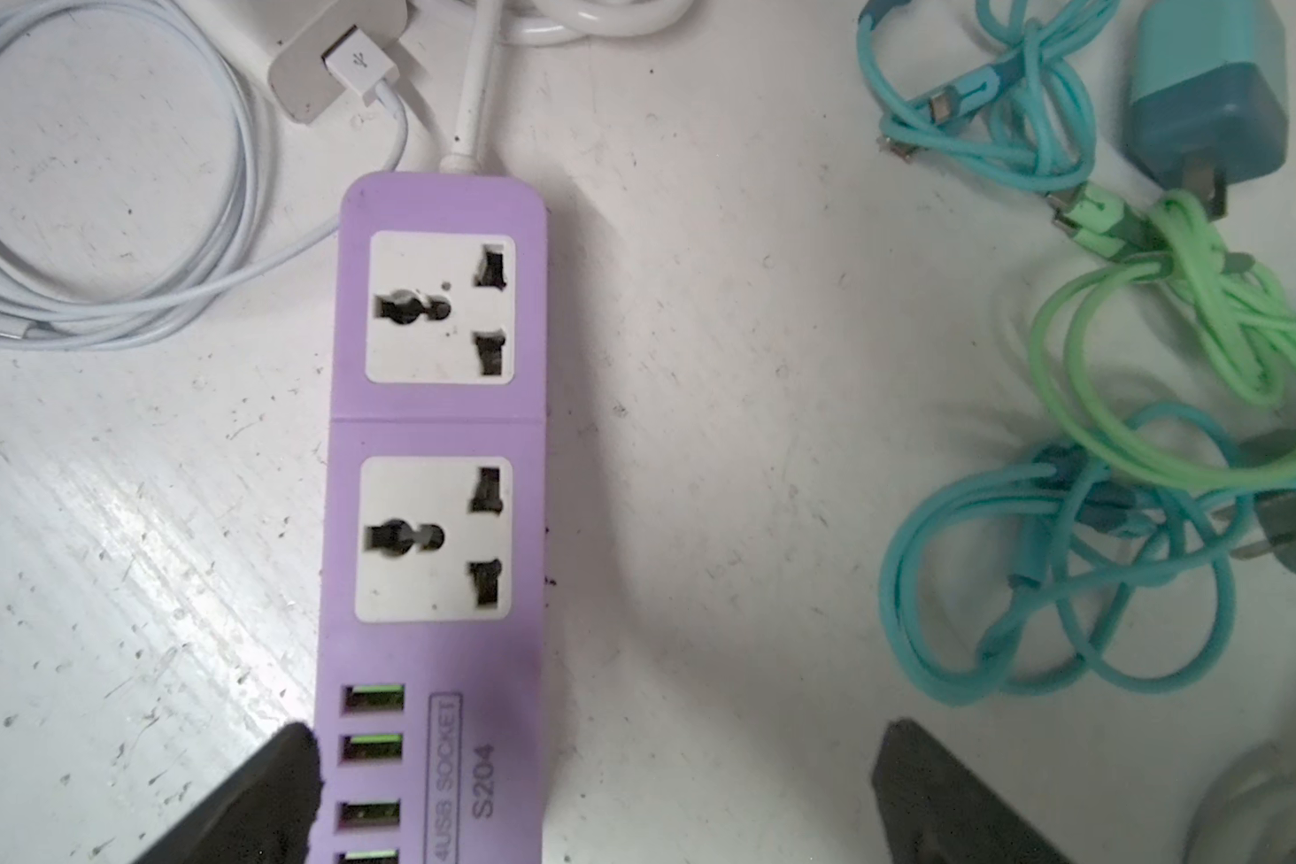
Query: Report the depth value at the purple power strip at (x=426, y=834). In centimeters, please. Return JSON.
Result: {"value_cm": 12.6}
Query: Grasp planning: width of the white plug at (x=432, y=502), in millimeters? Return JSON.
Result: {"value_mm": 34}
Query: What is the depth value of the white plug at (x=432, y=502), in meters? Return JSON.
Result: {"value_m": 0.135}
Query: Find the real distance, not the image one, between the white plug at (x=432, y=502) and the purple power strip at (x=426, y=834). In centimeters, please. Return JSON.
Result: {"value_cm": 6.5}
